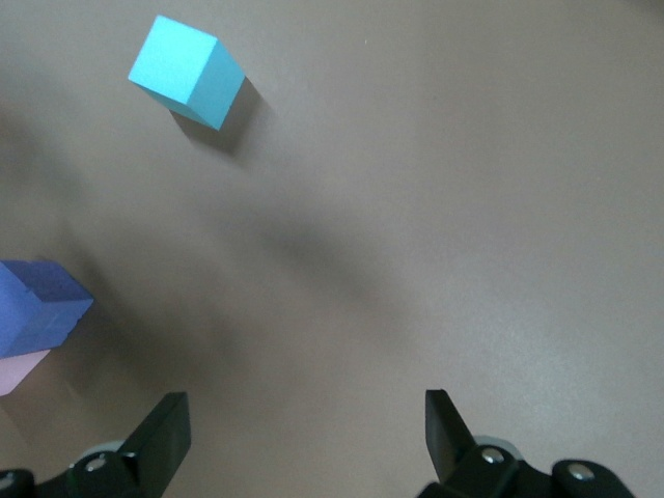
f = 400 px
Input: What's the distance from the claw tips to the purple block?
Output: 28.5 centimeters
